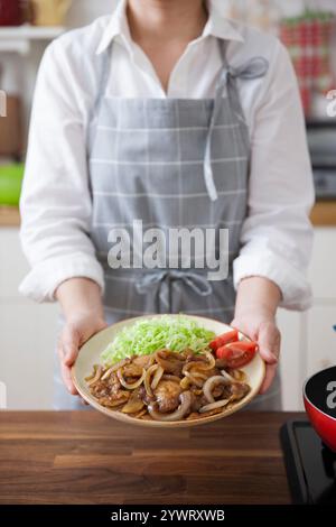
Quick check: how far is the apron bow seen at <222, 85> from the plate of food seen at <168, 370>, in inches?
Approx. 21.1 in
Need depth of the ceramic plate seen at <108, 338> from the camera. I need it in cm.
Approx. 153.2 cm
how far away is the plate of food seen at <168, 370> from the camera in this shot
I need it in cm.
Approx. 143.9 cm
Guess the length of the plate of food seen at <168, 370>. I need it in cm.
Approx. 25.7 cm
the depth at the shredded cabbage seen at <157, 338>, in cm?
Approx. 151.2 cm
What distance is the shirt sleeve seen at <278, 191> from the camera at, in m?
Approx. 1.743 m
